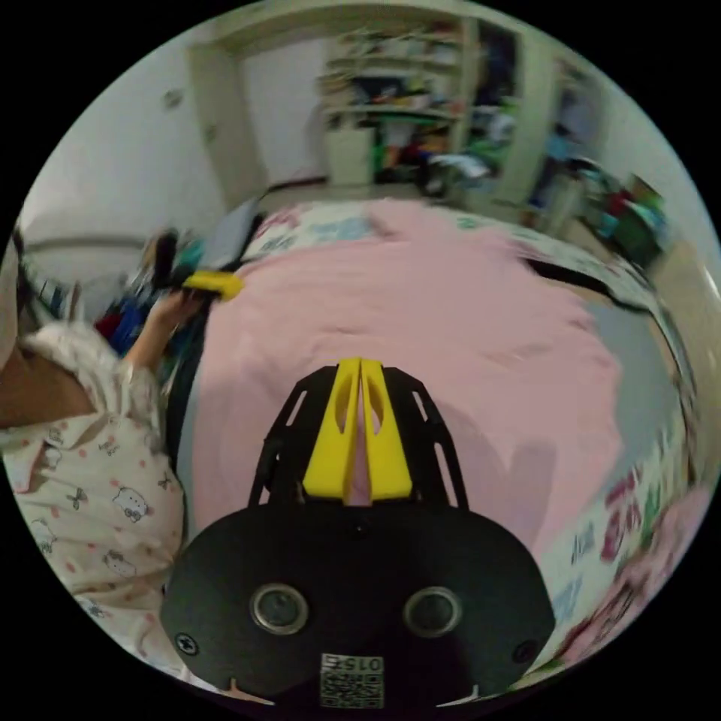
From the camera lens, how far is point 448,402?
302mm

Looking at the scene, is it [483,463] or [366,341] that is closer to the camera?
[483,463]

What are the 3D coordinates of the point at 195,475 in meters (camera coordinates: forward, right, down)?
(0.252, -0.268, 0.180)

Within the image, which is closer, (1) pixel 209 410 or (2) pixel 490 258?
(1) pixel 209 410

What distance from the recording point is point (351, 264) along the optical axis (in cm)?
45.8

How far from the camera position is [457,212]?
66.8 centimetres

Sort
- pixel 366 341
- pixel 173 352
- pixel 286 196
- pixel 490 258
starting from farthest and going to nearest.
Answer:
pixel 286 196 → pixel 173 352 → pixel 490 258 → pixel 366 341

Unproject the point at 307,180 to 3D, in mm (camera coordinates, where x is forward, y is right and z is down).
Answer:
(2405, -798, -2762)

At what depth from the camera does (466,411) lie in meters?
0.294

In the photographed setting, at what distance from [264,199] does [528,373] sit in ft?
11.512

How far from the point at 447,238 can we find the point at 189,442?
79.2 cm

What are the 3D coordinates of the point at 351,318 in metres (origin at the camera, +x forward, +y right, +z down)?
(0.379, -0.016, -0.085)

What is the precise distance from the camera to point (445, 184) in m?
1.836

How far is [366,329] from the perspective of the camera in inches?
14.45

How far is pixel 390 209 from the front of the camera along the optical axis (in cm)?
65.0

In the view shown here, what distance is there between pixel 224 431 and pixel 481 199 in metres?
3.292

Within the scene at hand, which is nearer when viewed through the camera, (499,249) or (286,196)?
(499,249)

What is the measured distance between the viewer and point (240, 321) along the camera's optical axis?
0.394 metres

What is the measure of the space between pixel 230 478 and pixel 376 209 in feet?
2.908

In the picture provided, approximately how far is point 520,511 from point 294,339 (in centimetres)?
46.4

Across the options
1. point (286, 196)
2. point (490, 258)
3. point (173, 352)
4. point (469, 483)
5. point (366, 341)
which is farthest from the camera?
point (286, 196)

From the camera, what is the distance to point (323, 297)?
40.9cm

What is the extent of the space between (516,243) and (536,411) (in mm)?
645
